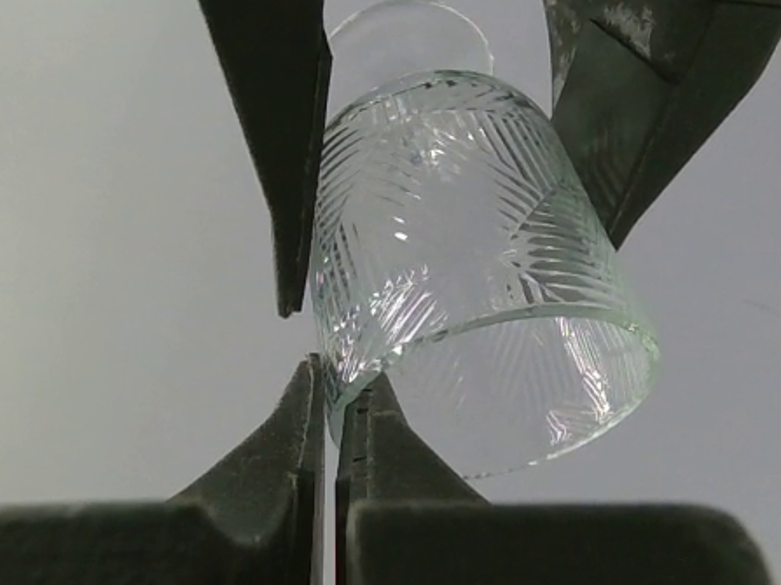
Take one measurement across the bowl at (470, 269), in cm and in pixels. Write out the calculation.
True span ≈ 6.2 cm
Edge pixels: (314, 300), (577, 180)
Span in pixels = √((577 - 314)² + (300 - 180)²) = 289 px
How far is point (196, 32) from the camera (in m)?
0.565
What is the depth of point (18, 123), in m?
0.614
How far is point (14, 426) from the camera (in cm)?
61.1
